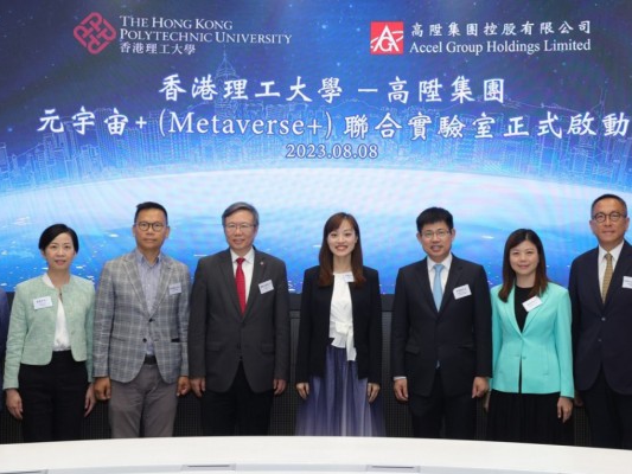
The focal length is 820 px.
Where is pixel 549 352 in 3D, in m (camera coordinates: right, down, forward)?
(1.19, 0.59, 4.12)

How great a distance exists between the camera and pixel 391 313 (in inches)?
191

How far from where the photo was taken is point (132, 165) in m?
5.46

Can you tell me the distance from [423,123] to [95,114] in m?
2.17

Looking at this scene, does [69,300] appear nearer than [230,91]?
Yes

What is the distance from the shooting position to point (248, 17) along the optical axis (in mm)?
5447

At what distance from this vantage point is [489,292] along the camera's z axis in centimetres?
435

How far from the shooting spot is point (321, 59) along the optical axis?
5.43 m

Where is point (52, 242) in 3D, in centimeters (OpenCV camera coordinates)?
(-141, 3, 443)

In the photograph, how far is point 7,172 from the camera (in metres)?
5.42

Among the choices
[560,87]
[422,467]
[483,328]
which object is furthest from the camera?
[560,87]

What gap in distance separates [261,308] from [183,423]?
131cm

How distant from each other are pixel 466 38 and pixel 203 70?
1.75 meters

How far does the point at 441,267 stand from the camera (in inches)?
175

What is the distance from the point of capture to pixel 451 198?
537 centimetres

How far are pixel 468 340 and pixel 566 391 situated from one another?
553mm

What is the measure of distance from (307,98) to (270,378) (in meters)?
1.95

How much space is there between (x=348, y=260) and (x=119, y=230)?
176 cm

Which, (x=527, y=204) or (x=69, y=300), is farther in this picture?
(x=527, y=204)

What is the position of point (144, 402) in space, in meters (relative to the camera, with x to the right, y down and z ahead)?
(-0.94, 0.91, 4.54)

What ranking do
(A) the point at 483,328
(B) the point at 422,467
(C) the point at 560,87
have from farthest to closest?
1. (C) the point at 560,87
2. (A) the point at 483,328
3. (B) the point at 422,467

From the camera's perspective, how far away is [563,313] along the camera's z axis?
414 centimetres

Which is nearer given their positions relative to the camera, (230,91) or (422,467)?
(422,467)
